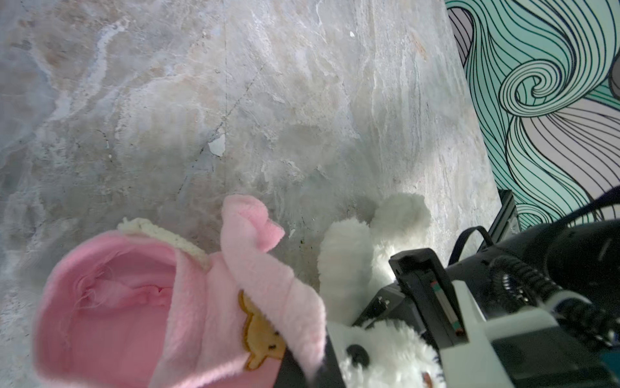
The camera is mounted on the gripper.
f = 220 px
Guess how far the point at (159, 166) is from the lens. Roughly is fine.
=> 182 mm
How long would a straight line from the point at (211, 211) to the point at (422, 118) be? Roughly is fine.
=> 379 mm
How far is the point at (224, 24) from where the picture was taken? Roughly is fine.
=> 216 mm
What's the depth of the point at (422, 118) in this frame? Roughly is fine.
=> 387 mm
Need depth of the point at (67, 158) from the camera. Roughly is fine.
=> 153 mm
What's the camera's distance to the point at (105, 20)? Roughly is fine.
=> 169 mm
